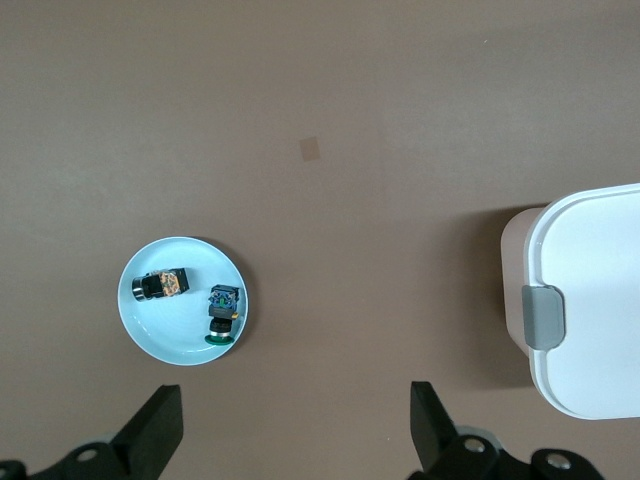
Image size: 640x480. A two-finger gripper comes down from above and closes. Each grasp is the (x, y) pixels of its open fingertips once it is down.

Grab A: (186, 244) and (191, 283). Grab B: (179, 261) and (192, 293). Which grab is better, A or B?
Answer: B

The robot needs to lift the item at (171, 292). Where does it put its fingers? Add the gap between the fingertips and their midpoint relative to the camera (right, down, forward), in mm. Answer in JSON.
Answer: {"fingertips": [[159, 262], [169, 300]], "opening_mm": 55, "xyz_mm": [-224, 52, 545]}

